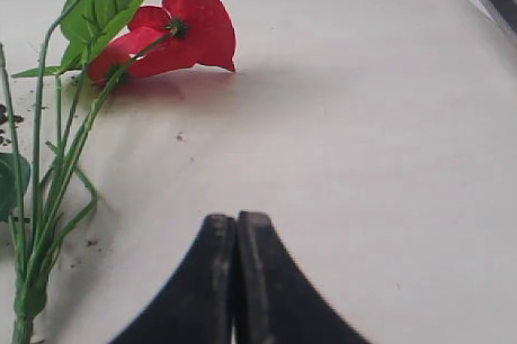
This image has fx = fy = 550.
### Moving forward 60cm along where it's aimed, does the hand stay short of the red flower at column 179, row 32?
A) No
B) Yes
A

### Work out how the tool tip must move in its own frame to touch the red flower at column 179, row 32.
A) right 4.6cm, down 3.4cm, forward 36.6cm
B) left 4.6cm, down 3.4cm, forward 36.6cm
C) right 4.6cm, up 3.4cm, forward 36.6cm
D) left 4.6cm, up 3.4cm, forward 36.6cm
B

